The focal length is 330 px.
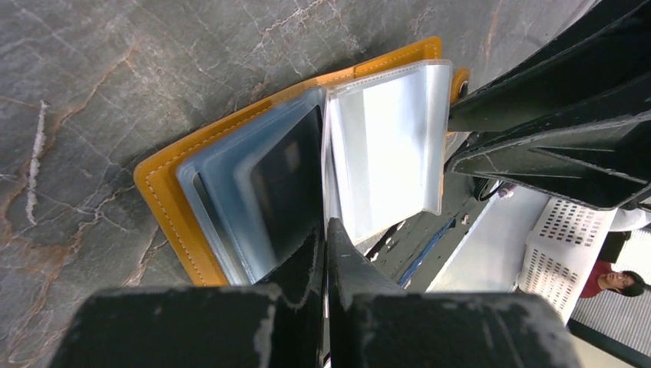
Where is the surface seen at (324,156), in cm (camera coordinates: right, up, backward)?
(-0.3, 1.2, -14.0)

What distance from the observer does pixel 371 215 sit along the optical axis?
0.617ft

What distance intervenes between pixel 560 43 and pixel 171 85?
16.5cm

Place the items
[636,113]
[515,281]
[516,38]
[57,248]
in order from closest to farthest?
[57,248] → [636,113] → [516,38] → [515,281]

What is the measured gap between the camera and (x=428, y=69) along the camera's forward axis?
158 mm

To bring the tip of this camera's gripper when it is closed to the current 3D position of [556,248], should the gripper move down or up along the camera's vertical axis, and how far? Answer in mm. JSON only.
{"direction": "down", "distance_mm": 94}

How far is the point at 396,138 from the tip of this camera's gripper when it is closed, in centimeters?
5.9

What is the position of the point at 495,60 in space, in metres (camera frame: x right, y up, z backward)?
(0.140, 0.106, -0.279)

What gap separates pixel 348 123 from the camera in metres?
0.152

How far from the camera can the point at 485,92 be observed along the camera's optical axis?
0.163 m

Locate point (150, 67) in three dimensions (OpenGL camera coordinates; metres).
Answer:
(-0.055, 0.036, -0.101)

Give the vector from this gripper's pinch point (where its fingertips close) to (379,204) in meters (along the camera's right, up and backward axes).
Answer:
(0.029, 0.008, -0.038)

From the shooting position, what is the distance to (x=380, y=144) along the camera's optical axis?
0.167m

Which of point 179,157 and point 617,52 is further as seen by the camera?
point 617,52

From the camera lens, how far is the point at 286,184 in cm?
13.4

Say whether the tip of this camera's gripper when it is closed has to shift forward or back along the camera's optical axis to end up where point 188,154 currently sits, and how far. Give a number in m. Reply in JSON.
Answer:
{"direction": "back", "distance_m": 0.039}

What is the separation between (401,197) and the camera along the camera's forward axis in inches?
7.56

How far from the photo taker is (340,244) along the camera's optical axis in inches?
4.28

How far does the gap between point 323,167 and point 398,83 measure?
0.055 m

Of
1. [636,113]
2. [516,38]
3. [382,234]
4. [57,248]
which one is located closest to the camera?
[57,248]

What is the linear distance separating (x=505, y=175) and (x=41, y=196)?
18.2 centimetres

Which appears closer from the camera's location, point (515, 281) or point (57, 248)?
point (57, 248)

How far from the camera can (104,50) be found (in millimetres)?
91

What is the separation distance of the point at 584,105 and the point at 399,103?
75mm

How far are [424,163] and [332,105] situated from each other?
72 mm
